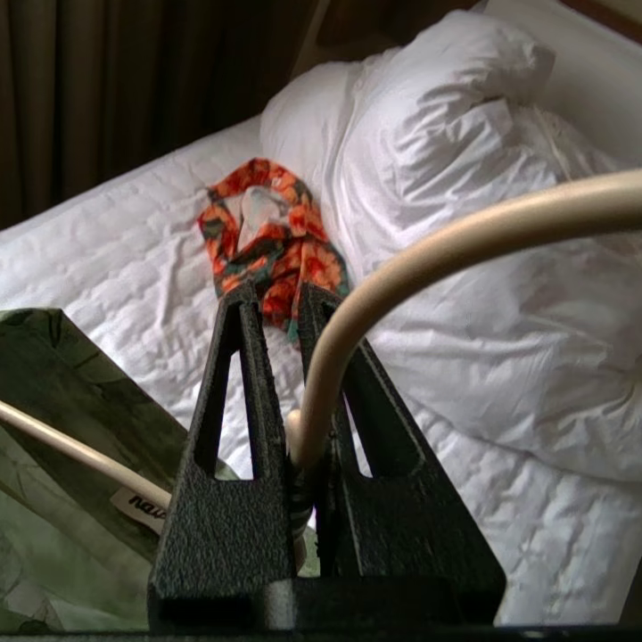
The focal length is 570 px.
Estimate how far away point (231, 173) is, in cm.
121.6
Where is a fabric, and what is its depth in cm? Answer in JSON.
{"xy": [273, 252], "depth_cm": 102.3}
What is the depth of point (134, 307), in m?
1.00
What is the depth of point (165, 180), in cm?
122.9
